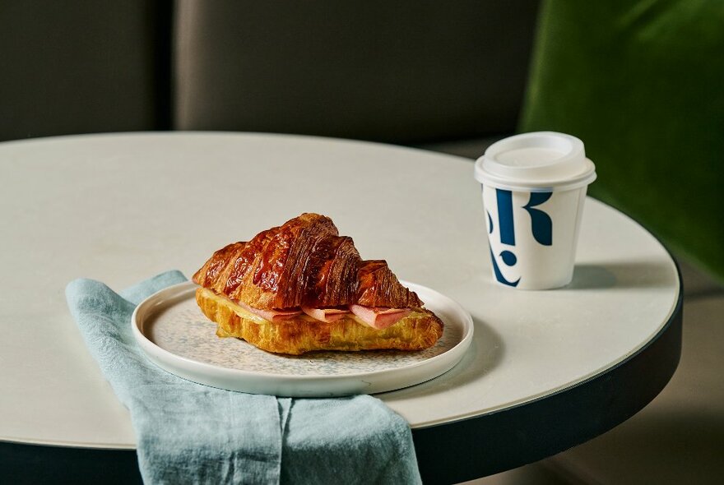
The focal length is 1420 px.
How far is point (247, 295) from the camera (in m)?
0.849
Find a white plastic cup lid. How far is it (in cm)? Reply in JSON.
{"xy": [536, 163], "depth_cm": 99.8}
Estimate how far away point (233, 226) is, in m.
1.144
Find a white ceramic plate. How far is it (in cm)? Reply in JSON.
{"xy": [285, 373], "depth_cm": 81.8}
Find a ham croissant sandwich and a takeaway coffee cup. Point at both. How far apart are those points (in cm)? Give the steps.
Ham croissant sandwich: pixel (311, 293), depth ≈ 84.0 cm
Takeaway coffee cup: pixel (534, 207), depth ≈ 98.6 cm
Difference in the image plane ≈ 15.9 cm
Depth difference = 98.6 - 84.0 = 14.6 cm
Total distance = √(difference in the image plane² + depth difference²) = √(15.9² + 14.6²) = 21.6 cm
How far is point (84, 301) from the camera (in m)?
0.911
